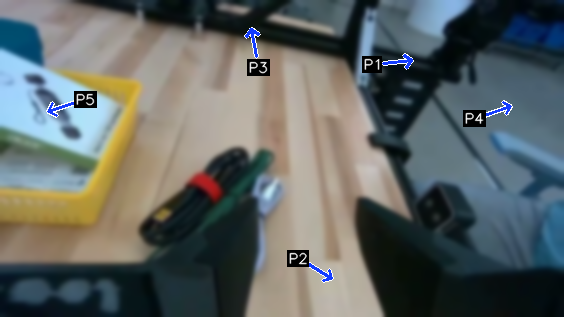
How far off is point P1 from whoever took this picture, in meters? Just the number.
0.645
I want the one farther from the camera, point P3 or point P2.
point P3
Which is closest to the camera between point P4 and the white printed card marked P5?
white printed card marked P5
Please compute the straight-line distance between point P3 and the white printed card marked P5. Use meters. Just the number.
0.421
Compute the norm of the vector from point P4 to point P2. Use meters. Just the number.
3.466
